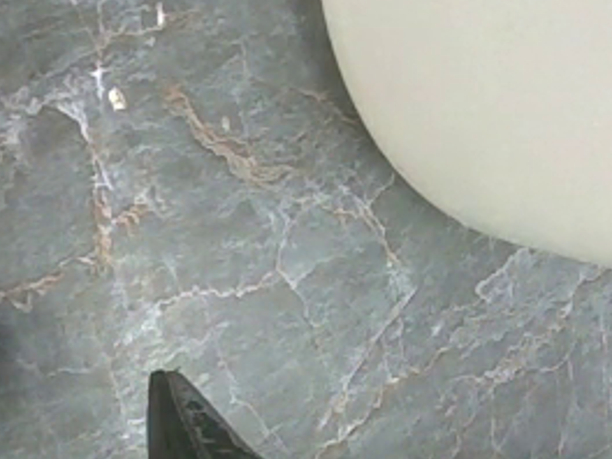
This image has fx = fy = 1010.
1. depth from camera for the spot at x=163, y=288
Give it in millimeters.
Maybe 172 mm.
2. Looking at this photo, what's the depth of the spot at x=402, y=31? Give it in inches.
I'd say 6.6 in.
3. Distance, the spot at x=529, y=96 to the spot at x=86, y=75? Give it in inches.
They're about 2.6 in apart.
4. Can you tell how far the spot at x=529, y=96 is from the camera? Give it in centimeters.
The spot at x=529, y=96 sits about 15.7 cm away.
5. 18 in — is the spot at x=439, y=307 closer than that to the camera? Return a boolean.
true
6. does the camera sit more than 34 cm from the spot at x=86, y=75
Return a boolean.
false
